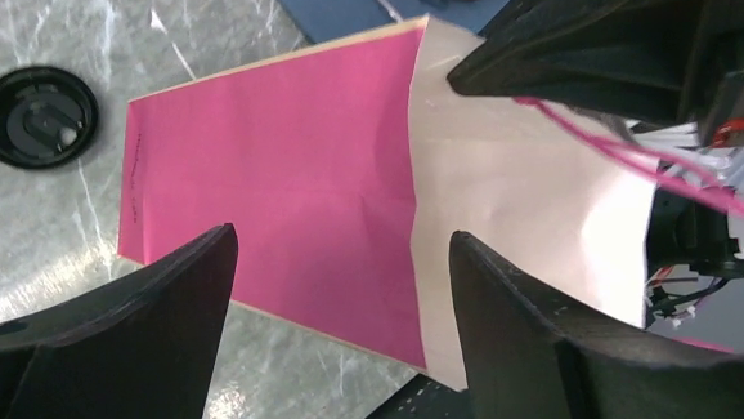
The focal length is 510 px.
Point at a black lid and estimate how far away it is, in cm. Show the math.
Position in the image: (37, 115)
Endpoints: (36, 66), (36, 168)
Size in the image = 168 − 66 = 102 px
Real size ≈ 8.5 cm
Distance from the camera = focal length × real size ÷ size in the image = 510 × 8.5 ÷ 102 = 42.5 cm
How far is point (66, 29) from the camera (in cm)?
44.2
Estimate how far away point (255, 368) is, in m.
0.443
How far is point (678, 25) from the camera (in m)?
0.136
